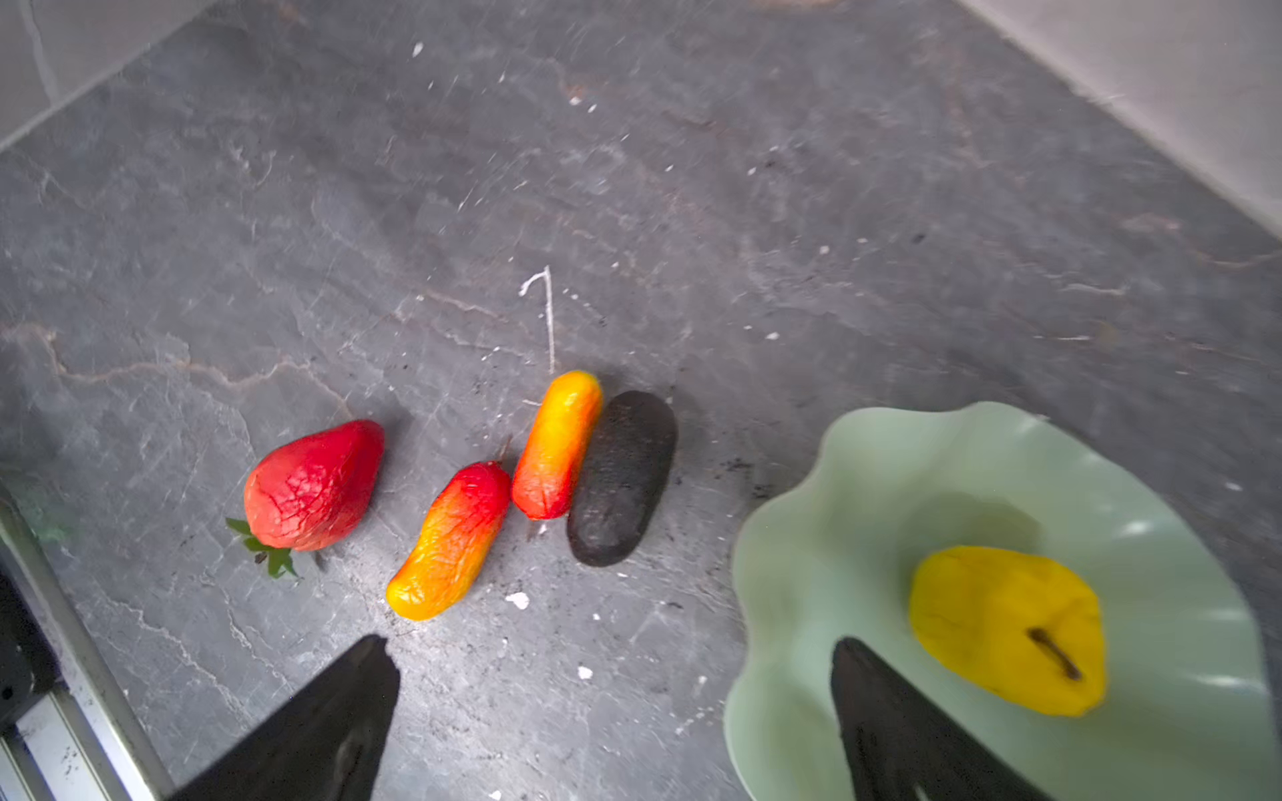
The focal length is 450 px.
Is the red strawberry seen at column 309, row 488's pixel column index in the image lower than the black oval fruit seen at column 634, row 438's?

yes

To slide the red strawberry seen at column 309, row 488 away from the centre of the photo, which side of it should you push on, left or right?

right

